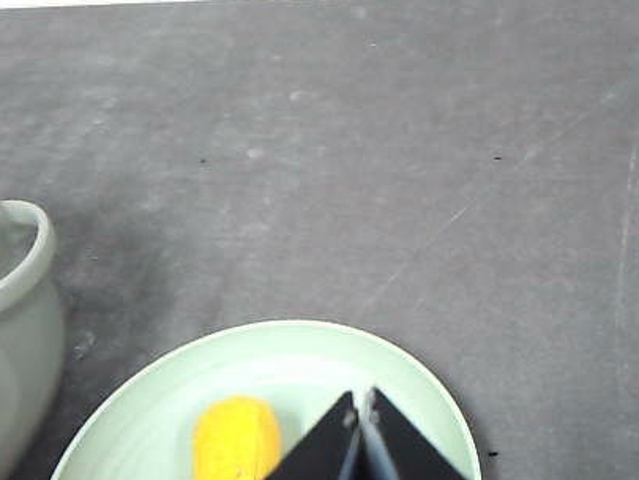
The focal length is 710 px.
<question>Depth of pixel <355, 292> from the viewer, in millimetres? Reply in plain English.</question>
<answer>Measured from the camera, pixel <355, 292> is 443 mm away.</answer>
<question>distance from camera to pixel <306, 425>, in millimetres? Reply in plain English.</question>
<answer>The depth of pixel <306, 425> is 369 mm.</answer>
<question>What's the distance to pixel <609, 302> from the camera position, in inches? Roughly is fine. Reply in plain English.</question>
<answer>The distance from the camera to pixel <609, 302> is 16 in.</answer>
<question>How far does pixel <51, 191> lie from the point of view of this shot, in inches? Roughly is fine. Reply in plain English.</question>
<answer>In camera coordinates, pixel <51, 191> has a depth of 22 in.</answer>
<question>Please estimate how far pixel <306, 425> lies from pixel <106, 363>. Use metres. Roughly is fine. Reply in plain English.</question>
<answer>The 3D distance between pixel <306, 425> and pixel <106, 363> comes to 0.13 m.</answer>
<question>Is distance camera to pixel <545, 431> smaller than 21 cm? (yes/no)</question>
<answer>no</answer>
